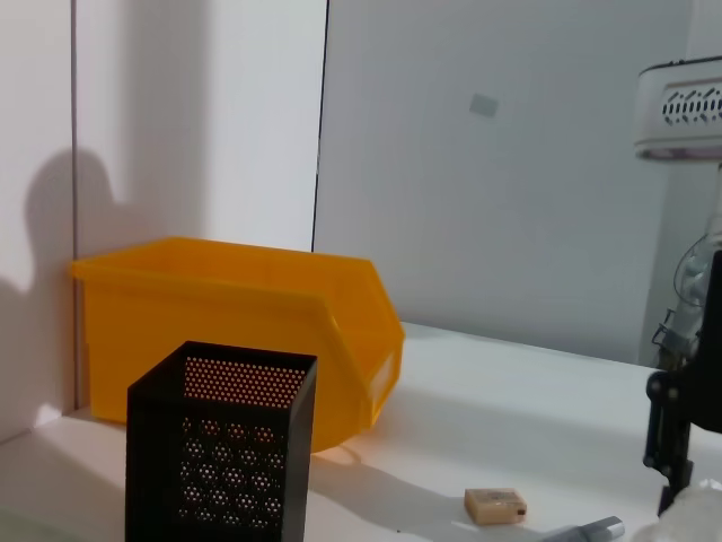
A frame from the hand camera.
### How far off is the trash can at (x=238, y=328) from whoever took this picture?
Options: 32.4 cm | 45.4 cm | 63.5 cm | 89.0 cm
45.4 cm

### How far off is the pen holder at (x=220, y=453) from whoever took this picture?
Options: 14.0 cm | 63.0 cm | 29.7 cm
29.7 cm

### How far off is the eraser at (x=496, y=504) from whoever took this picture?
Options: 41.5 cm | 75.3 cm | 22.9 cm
41.5 cm

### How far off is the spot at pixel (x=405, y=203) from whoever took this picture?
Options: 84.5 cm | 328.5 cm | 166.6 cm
84.5 cm

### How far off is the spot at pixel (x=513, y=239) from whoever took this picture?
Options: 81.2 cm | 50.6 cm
81.2 cm

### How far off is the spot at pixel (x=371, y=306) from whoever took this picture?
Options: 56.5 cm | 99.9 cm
56.5 cm

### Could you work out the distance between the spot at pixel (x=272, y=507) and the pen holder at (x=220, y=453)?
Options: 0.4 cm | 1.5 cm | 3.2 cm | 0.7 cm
3.2 cm

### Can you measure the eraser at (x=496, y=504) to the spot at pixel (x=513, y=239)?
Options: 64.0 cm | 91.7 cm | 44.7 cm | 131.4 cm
44.7 cm

